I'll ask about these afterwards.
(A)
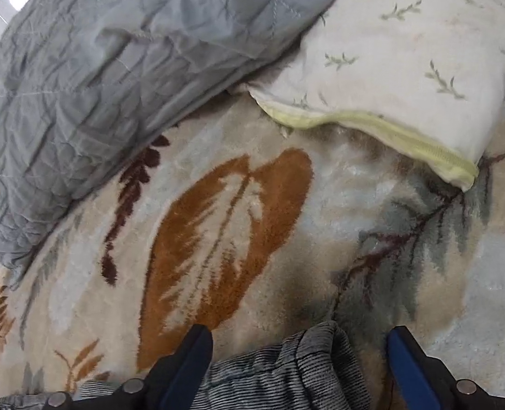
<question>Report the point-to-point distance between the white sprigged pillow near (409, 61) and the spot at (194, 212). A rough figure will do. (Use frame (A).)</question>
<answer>about 0.17 m</answer>
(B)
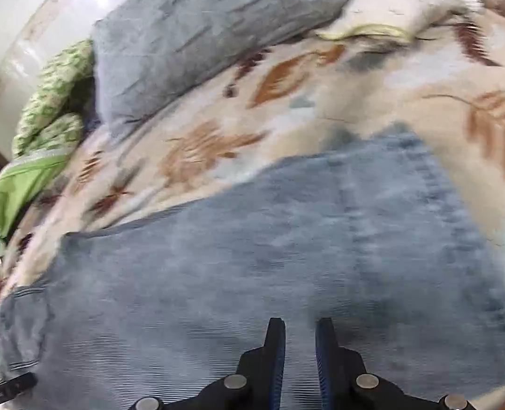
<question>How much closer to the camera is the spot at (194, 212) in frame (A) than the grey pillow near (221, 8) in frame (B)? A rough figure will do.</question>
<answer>0.21 m</answer>
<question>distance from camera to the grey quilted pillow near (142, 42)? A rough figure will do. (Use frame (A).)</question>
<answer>about 0.18 m</answer>
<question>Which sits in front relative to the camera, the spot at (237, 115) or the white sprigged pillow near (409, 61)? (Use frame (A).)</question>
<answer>the white sprigged pillow near (409, 61)</answer>
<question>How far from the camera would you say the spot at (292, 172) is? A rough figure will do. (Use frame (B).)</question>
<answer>about 0.20 m</answer>
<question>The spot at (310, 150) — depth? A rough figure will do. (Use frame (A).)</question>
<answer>about 0.18 m</answer>
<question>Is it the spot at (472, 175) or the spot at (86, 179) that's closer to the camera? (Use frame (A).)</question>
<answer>the spot at (472, 175)</answer>
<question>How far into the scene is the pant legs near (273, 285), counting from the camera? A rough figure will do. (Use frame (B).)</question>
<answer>about 0.16 m</answer>
